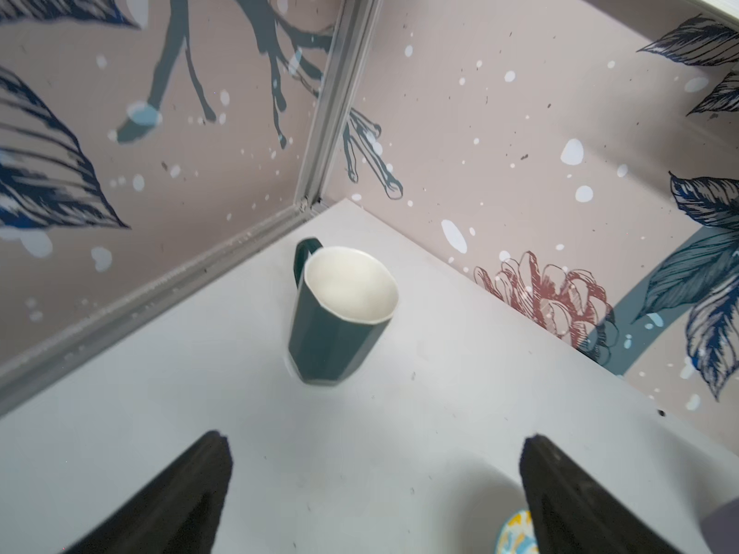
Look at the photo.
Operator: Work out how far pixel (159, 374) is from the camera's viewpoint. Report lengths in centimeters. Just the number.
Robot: 26.9
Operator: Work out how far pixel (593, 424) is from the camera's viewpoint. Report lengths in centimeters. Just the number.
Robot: 41.1
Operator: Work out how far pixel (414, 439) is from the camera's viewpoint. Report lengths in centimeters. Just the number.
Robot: 30.8
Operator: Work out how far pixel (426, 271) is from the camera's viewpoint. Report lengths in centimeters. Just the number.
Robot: 52.5
